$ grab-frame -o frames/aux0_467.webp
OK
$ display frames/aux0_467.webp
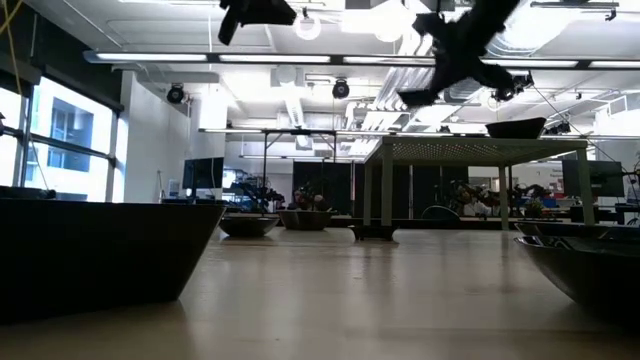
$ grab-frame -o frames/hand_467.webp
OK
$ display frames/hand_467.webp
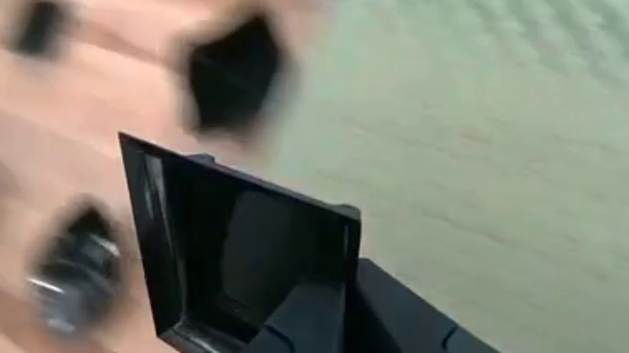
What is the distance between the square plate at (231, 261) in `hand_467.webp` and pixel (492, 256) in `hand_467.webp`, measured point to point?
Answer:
9.3 inches
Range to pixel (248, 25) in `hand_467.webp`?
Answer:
16.4 inches
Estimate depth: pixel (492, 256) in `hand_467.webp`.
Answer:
12.7 inches
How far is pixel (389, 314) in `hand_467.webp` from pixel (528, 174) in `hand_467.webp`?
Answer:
10.9 inches
